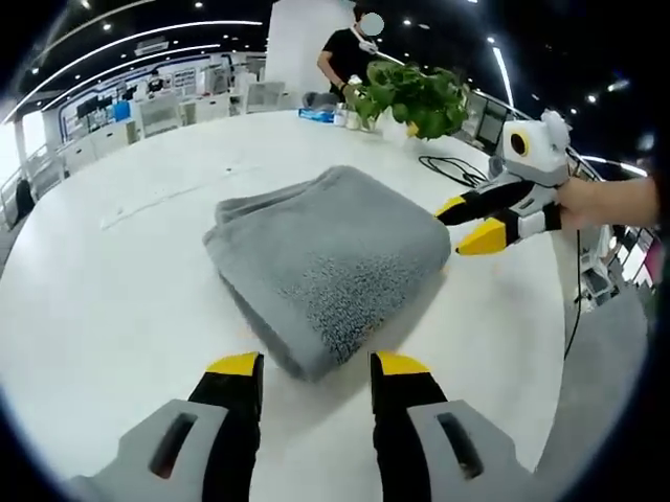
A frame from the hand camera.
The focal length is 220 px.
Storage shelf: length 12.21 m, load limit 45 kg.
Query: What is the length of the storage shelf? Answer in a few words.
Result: 12.21 m
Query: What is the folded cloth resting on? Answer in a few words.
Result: On the white table
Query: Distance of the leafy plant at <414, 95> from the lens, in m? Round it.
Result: 0.45
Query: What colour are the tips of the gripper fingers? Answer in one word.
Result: Yellow
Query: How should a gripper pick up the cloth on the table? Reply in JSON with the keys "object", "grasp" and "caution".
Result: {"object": "cloth", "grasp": "pinch a folded edge or corner between the fingers", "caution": "lift slowly so that the layers stay together"}
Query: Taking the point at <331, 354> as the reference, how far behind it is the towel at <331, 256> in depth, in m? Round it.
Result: 0.04
